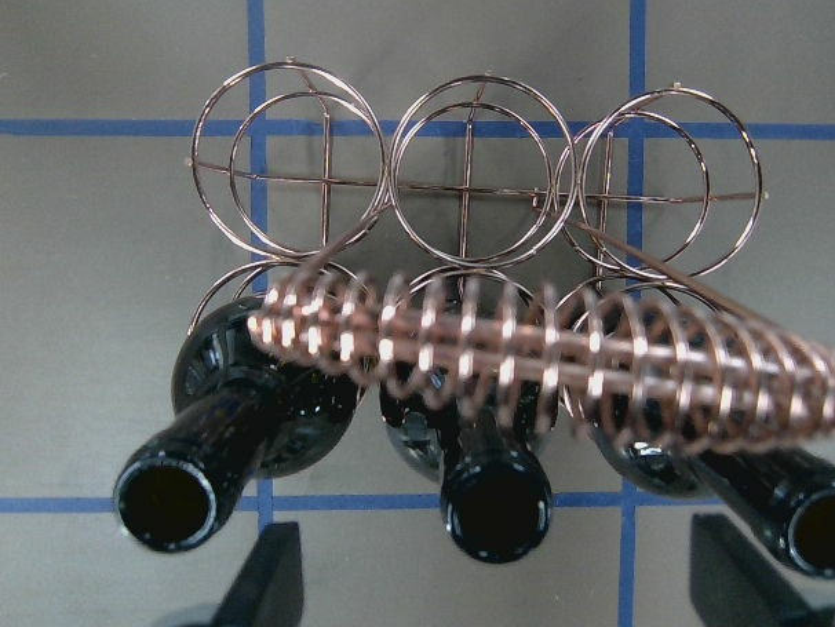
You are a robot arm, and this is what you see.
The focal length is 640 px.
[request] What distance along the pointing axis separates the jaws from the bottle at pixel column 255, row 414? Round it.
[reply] 2 cm forward.
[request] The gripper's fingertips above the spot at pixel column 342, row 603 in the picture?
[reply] Yep.
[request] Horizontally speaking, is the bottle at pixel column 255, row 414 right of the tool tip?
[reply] nope
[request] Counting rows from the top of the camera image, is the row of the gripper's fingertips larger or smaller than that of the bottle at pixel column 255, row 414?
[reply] Larger.
